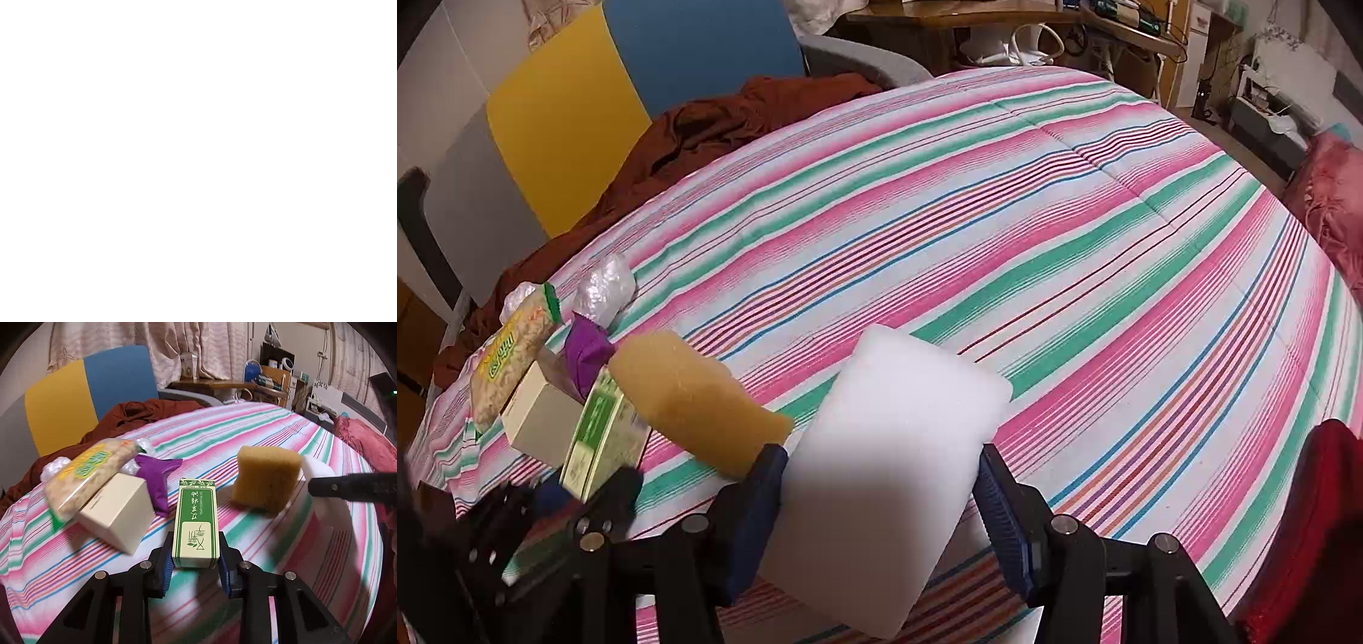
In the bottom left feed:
Would the green essential-oil box at (196, 520) go between two walls 7 centimetres apart? True or false?

True

Looking at this photo, what's the depth of the yellow sponge at (266, 478)? Round it.

About 12 centimetres

